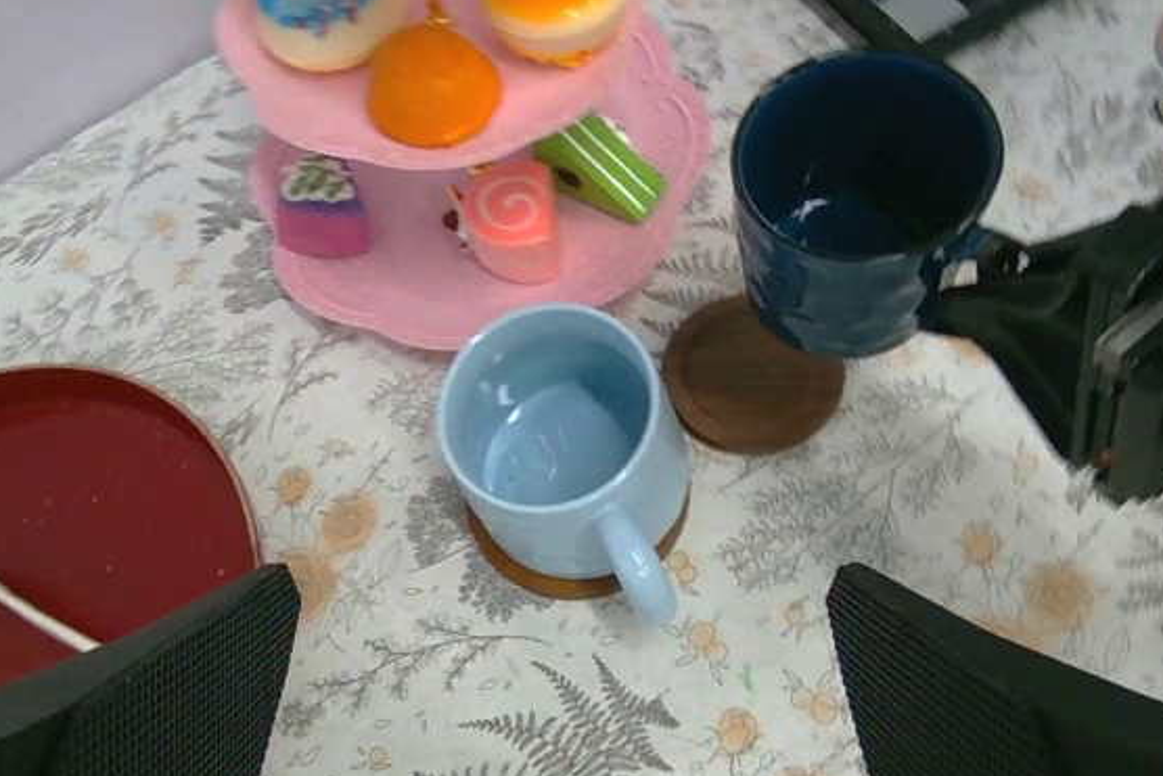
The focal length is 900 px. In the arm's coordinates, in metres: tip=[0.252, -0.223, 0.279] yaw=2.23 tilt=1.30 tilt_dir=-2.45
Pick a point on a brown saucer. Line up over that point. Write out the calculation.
Brown saucer: pixel (756, 390)
Going straight down, the gripper lands at: (649, 758)
Offset right in the picture ≈ 0.058 m
Offset up in the picture ≈ 0.173 m
Picture right, in the arm's axes = (cos(yaw), sin(yaw)) = (cos(2.23), sin(2.23)) = (-0.612, 0.790)
Picture up, in the arm's axes = (-sin(yaw), cos(yaw)) = (-0.790, -0.612)
Move = offset right * picture right + offset up * picture up = 0.058 * (-0.612, 0.790) + 0.173 * (-0.790, -0.612) = (-0.172, -0.060) m
New position = tip + move = (0.252, -0.223) + (-0.172, -0.060) = (0.080, -0.283) m
Length of the move = sqrt((-0.172)^2 + (-0.060)^2) = 0.182 m
Lined up before moving (within 0.02 m)? 0.182 >= 0.02, so no
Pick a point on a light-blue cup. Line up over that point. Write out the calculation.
Light-blue cup: pixel (559, 429)
Going straight down, the gripper lands at: (649, 758)
Offset right in the picture ≈ -0.039 m
Offset up in the picture ≈ 0.150 m
Picture right, in the arm's axes = (cos(yaw), sin(yaw)) = (cos(2.23), sin(2.23)) = (-0.612, 0.790)
Picture up, in the arm's axes = (-sin(yaw), cos(yaw)) = (-0.790, -0.612)
Move = offset right * picture right + offset up * picture up = -0.039 * (-0.612, 0.790) + 0.150 * (-0.790, -0.612) = (-0.095, -0.123) m
New position = tip + move = (0.252, -0.223) + (-0.095, -0.123) = (0.157, -0.346) m
Length of the move = sqrt((-0.095)^2 + (-0.123)^2) = 0.155 m
Lined up before moving (within 0.02 m)? 0.155 >= 0.02, so no
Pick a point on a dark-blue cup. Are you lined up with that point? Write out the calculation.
Dark-blue cup: pixel (867, 153)
Going straight down, the gripper lands at: (649, 758)
Offset right in the picture ≈ 0.098 m
Offset up in the picture ≈ 0.213 m
Picture right, in the arm's axes = (cos(yaw), sin(yaw)) = (cos(2.23), sin(2.23)) = (-0.612, 0.790)
Picture up, in the arm's axes = (-sin(yaw), cos(yaw)) = (-0.790, -0.612)
Move = offset right * picture right + offset up * picture up = 0.098 * (-0.612, 0.790) + 0.213 * (-0.790, -0.612) = (-0.228, -0.053) m
New position = tip + move = (0.252, -0.223) + (-0.228, -0.053) = (0.024, -0.276) m
Length of the move = sqrt((-0.228)^2 + (-0.053)^2) = 0.234 m
Lined up (within 0.02 m)? 0.234 >= 0.02, so no
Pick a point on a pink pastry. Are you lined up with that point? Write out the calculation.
Pink pastry: pixel (511, 195)
Going straight down, the gripper lands at: (649, 758)
Offset right in the picture ≈ -0.063 m
Offset up in the picture ≈ 0.276 m
Picture right, in the arm's axes = (cos(yaw), sin(yaw)) = (cos(2.23), sin(2.23)) = (-0.612, 0.790)
Picture up, in the arm's axes = (-sin(yaw), cos(yaw)) = (-0.790, -0.612)
Move = offset right * picture right + offset up * picture up = -0.063 * (-0.612, 0.790) + 0.276 * (-0.790, -0.612) = (-0.179, -0.219) m
New position = tip + move = (0.252, -0.223) + (-0.179, -0.219) = (0.073, -0.442) m
Length of the move = sqrt((-0.179)^2 + (-0.219)^2) = 0.283 m
Lined up (within 0.02 m)? 0.283 >= 0.02, so no
